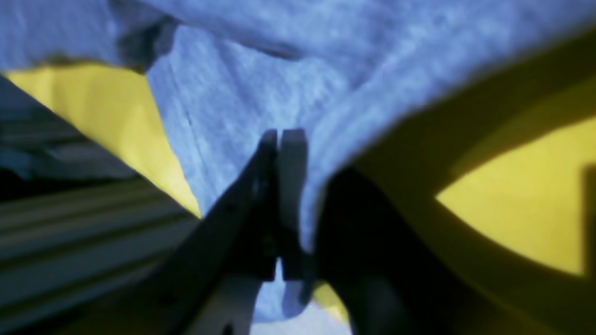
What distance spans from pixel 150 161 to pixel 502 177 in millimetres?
153

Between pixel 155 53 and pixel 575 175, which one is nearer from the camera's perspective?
pixel 575 175

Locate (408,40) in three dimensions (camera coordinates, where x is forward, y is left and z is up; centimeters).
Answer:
(8.8, -2.7, 3.1)

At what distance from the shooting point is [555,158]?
0.289 ft

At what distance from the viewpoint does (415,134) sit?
106 mm

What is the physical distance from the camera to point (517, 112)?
91 mm

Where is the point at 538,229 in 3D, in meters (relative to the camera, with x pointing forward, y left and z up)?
(0.094, -0.063, -0.016)

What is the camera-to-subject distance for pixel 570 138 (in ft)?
0.28

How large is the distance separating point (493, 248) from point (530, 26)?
59 millimetres

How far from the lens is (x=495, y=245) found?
0.328ft

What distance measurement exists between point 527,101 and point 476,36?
2.5 centimetres

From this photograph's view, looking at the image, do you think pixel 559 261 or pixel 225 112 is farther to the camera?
pixel 225 112

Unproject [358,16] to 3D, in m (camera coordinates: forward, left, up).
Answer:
(0.094, -0.016, 0.039)

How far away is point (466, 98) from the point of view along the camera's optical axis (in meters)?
0.10

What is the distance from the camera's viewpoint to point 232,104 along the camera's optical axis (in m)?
0.13

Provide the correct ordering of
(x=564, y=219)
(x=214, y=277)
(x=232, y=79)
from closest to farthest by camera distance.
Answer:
(x=214, y=277) → (x=564, y=219) → (x=232, y=79)

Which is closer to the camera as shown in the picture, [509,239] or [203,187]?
[509,239]

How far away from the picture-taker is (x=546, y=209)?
0.300ft

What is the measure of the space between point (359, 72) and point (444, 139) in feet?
0.10

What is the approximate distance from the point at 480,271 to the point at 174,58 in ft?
0.44

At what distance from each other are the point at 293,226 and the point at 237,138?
0.05m

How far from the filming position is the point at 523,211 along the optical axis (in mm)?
95

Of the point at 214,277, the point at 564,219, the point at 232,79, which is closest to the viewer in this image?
the point at 214,277
